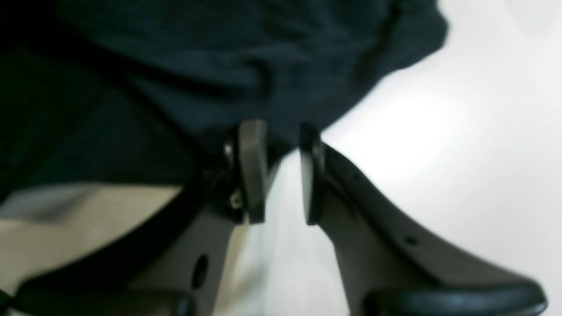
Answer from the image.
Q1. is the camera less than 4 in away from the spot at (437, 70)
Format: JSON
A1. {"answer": false}

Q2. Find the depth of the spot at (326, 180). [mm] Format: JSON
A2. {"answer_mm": 75}

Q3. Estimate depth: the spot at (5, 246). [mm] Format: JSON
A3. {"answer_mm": 98}

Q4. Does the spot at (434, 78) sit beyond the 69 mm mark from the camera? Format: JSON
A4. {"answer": true}

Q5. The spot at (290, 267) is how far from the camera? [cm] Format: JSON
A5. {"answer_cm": 12.4}

